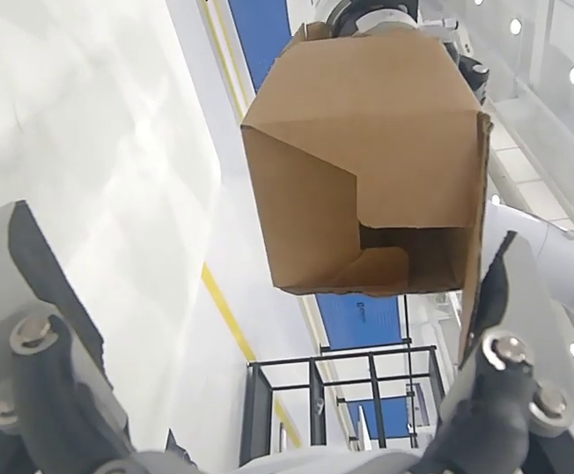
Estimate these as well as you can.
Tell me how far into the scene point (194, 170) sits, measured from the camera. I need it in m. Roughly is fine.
0.57m
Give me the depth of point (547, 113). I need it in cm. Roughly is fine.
499cm
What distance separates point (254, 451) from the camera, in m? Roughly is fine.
2.35m
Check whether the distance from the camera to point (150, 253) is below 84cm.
yes
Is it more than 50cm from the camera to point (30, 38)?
no
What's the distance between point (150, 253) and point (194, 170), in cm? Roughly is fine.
19cm
